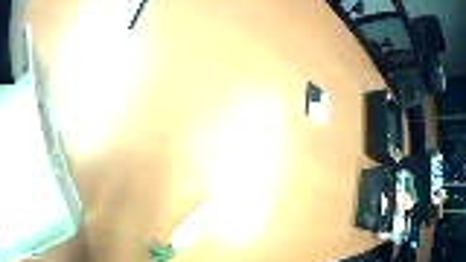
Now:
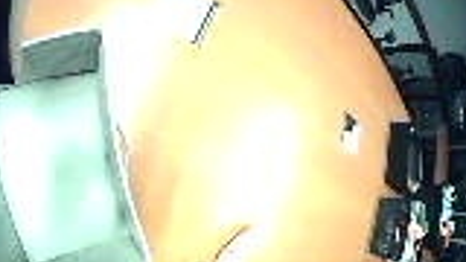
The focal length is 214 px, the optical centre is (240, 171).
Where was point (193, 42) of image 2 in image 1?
[130, 27]
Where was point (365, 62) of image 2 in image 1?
[329, 33]
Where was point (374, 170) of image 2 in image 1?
[350, 141]
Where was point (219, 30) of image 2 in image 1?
[159, 14]
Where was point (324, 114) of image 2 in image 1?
[287, 88]
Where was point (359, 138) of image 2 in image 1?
[329, 109]
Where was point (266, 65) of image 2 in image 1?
[211, 41]
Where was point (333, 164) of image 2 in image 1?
[302, 137]
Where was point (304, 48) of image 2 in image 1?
[255, 21]
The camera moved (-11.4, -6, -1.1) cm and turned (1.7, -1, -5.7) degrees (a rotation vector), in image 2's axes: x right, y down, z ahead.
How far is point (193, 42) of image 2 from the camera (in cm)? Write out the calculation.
Same point in image 1: (130, 27)
Lens distortion: too large to triangulate
Estimated depth ≈ 47.1 cm
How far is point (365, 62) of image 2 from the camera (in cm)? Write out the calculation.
Same point in image 1: (329, 33)
Lens distortion: too large to triangulate
Estimated depth ≈ 96.2 cm
